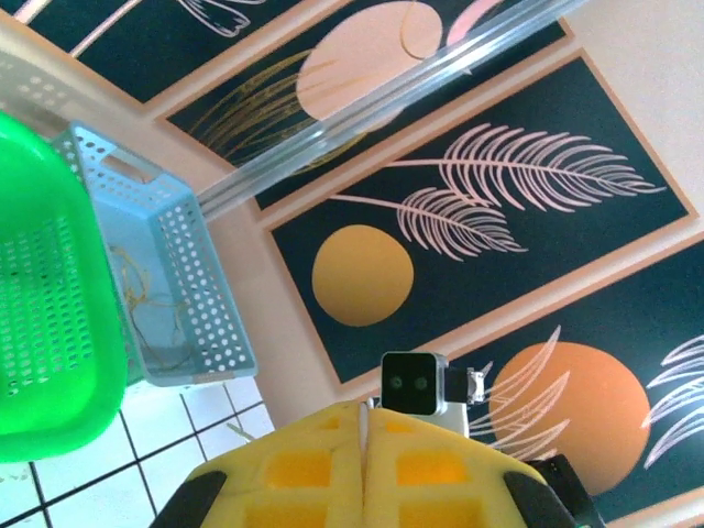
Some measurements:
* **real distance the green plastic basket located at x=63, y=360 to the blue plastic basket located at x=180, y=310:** 27.1cm.
